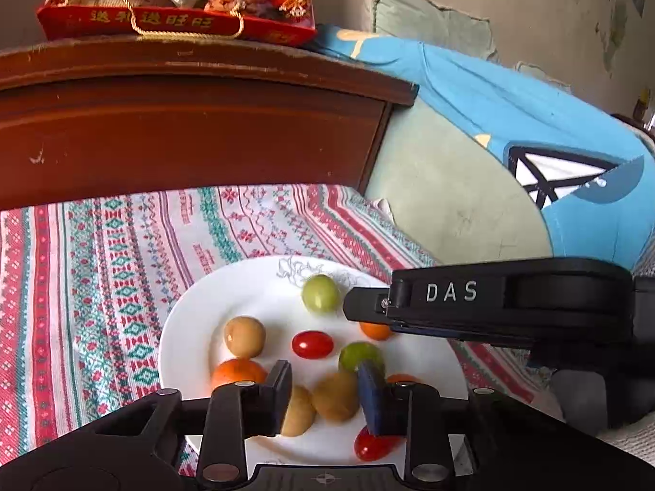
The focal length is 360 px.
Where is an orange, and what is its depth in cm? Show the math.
Position in the image: (236, 369)
Opposite edges: (211, 375), (263, 368)
Apparent size = √((263 − 211)² + (375 − 368)²) = 52 px
True size ≈ 2.8 cm
Distance from the camera = focal length × true size ÷ apparent size = 360 × 2.8 ÷ 52 = 19.4 cm
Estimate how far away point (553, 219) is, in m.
0.28
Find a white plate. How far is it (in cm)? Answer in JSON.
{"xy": [263, 287], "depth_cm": 27.0}
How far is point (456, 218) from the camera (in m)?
0.37
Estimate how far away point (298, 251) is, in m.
0.34
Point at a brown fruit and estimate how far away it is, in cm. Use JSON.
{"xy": [335, 395], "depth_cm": 19.1}
